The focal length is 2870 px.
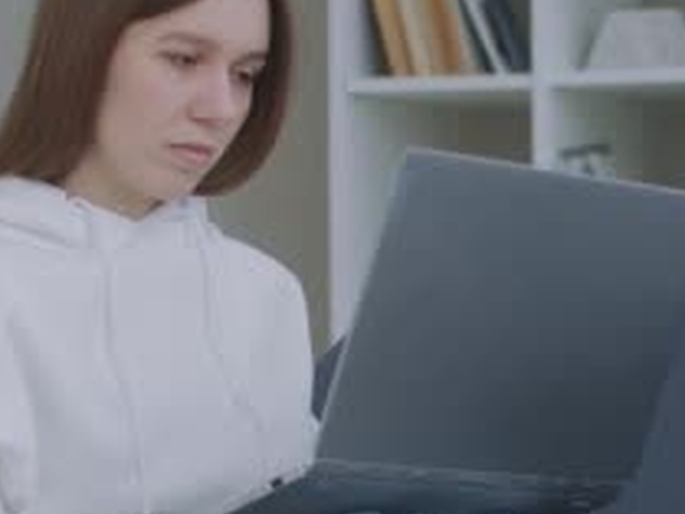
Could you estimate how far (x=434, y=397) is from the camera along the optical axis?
2032mm

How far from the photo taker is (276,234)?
171 inches

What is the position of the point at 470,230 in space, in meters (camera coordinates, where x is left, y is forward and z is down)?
(-0.09, 2.00, -0.02)

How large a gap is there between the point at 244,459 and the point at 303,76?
6.40 feet

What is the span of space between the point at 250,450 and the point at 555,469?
333 mm

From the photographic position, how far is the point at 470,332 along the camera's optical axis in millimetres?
2037

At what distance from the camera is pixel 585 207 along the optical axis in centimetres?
207

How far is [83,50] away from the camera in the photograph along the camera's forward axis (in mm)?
2362

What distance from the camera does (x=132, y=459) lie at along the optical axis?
231cm

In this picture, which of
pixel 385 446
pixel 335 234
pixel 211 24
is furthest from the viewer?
pixel 335 234

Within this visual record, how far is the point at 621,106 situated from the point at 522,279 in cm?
198

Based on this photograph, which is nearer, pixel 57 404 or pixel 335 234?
pixel 57 404

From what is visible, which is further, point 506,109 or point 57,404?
point 506,109

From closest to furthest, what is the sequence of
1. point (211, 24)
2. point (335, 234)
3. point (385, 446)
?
point (385, 446) < point (211, 24) < point (335, 234)

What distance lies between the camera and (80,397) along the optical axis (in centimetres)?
228

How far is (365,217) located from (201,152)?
5.09 feet

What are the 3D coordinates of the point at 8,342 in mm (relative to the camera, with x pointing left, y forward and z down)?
(257, 2236, 66)

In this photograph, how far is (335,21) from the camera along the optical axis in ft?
12.8

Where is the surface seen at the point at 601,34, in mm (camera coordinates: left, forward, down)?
(-348, 3864, -301)

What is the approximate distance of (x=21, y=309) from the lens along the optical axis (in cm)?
226

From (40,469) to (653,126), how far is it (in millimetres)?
1999

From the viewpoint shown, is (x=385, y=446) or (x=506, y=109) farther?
(x=506, y=109)

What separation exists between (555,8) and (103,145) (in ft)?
5.05
